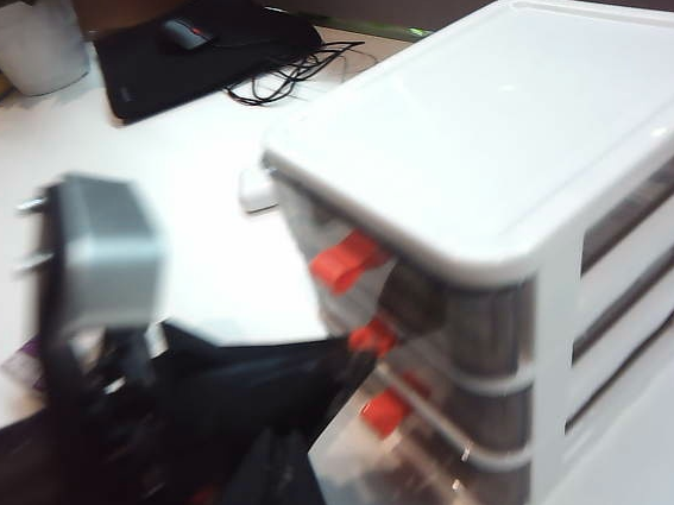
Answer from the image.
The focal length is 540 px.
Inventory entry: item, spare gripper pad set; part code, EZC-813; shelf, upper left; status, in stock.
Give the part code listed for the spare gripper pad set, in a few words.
EZC-813
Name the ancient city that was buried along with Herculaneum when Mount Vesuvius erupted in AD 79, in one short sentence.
The city was Pompeii.
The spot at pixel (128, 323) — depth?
about 14.7 cm
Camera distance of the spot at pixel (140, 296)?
about 14.4 cm
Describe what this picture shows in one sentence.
A blurry black and grey gripper is near a white storage unit with red pull tabs on a white table, with a black mat and cables in the background.
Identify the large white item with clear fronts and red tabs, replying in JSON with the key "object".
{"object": "drawer unit"}
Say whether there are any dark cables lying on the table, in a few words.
Yes, there are.
